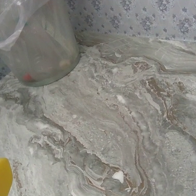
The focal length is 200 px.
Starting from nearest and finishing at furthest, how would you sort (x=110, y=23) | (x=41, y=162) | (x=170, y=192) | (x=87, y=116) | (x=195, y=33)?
(x=170, y=192) < (x=41, y=162) < (x=87, y=116) < (x=195, y=33) < (x=110, y=23)

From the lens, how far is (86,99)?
0.503 metres

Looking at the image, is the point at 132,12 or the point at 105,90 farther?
the point at 132,12

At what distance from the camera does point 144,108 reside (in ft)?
1.417

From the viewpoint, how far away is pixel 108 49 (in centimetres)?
63.0

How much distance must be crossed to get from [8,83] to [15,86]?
0.126 ft

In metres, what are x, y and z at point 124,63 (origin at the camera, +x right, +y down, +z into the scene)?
(0.075, -0.097, 0.560)

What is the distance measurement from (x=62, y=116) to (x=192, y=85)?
305mm

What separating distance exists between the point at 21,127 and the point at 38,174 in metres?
0.143

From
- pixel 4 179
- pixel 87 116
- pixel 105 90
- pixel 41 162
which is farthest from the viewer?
pixel 105 90

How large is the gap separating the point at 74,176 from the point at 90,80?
25.7cm

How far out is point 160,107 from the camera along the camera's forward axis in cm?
42.1

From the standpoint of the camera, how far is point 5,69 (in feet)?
2.518

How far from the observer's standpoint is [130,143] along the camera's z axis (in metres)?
0.385

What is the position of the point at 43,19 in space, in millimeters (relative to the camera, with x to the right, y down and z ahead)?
(-126, -184, 473)

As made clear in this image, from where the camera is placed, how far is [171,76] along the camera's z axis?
1.553 feet

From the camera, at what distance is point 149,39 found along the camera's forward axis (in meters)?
0.606

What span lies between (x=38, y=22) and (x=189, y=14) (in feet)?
1.258

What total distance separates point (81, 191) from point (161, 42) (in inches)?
17.54

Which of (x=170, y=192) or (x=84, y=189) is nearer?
(x=170, y=192)

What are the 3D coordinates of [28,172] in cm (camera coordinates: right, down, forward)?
(-13.4, 14.4, 40.8)

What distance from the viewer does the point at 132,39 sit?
2.079 feet

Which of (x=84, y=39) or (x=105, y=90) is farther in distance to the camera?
(x=84, y=39)
